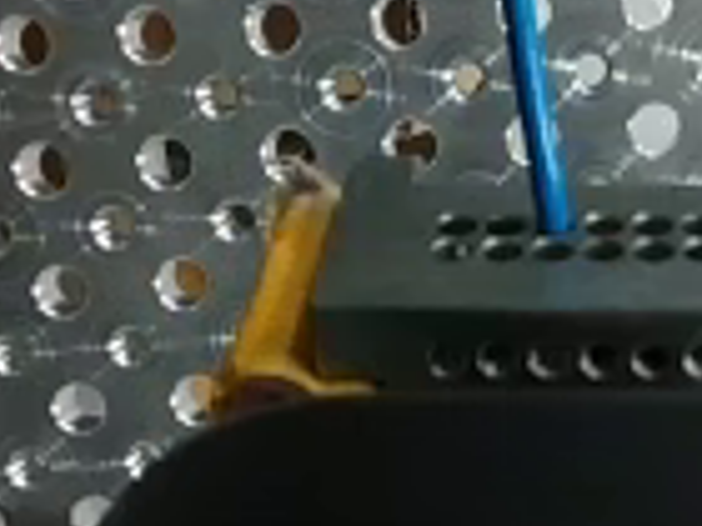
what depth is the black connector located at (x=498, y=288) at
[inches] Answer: Roughly 4.7 in.
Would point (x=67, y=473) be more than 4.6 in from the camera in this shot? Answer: yes
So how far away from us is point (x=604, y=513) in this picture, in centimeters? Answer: Maybe 8.3 cm.
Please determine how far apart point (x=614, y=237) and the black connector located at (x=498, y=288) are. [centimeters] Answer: They're about 1.2 cm apart.
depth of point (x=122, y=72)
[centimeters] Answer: 25.1 cm, roughly.
